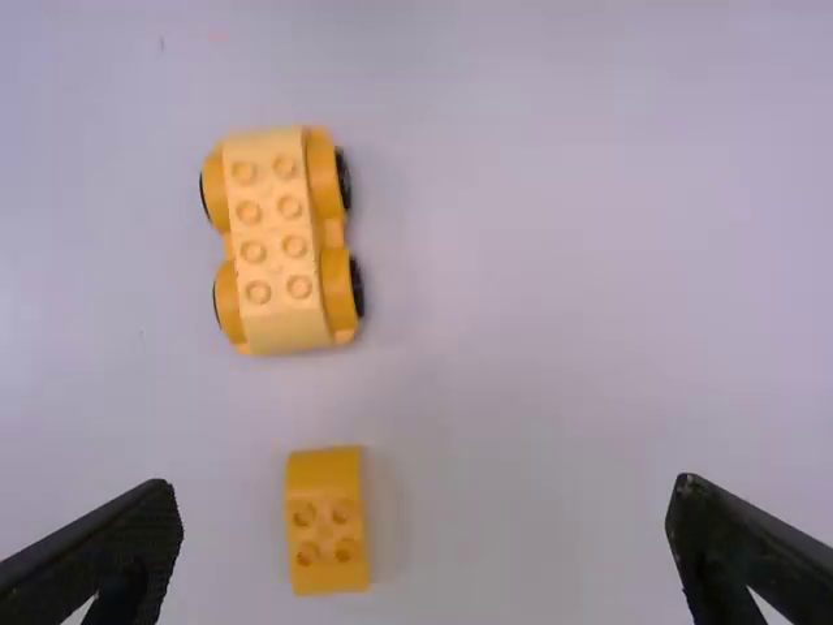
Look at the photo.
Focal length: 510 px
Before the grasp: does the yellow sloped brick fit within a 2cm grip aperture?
No
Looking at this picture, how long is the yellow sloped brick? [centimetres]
5.8
